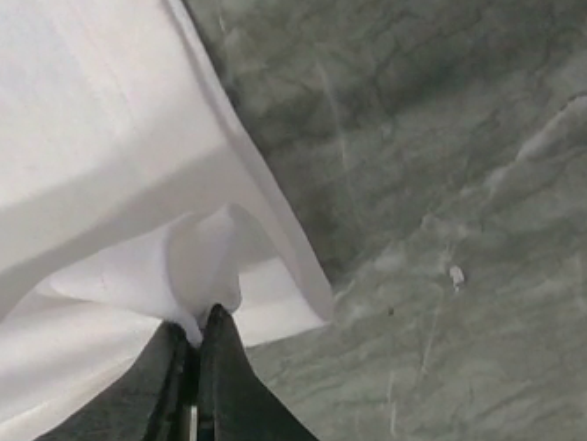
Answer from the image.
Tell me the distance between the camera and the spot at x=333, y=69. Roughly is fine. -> Approx. 0.16 m.
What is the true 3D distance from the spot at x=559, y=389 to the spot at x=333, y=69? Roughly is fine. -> Approx. 0.13 m.
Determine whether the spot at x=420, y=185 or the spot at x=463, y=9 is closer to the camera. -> The spot at x=463, y=9.
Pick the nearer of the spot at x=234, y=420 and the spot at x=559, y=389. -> The spot at x=234, y=420.
